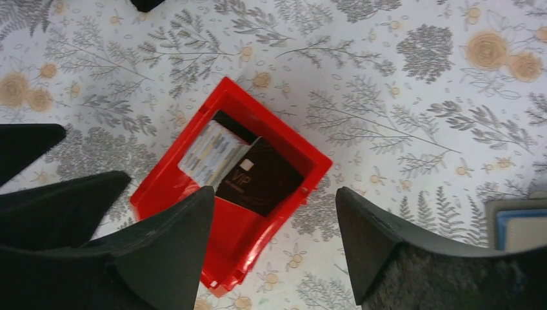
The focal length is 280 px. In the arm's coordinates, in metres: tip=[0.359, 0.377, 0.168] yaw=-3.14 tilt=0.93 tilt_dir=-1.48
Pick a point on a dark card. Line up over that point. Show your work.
Dark card: pixel (262, 179)
Going straight down, the gripper lands at: (291, 183)
Gap right in the picture ≈ -0.026 m
Gap up in the picture ≈ 0.005 m
Picture right, in the arm's axes = (cos(yaw), sin(yaw)) = (cos(-3.14), sin(-3.14)) = (-1.000, -0.002)
Picture up, in the arm's axes = (-sin(yaw), cos(yaw)) = (0.002, -1.000)
Move = gap right · picture right + gap up · picture up = -0.026 · (-1.000, -0.002) + 0.005 · (0.002, -1.000) = (0.026, -0.005) m
Goal = tip + move = (0.359, 0.377) + (0.026, -0.005) = (0.385, 0.372) m
Distance to move = √(0.026² + (-0.005)²) = 0.026 m
Lined up before moving (within 0.02 m)? 0.026 ≥ 0.02, so no
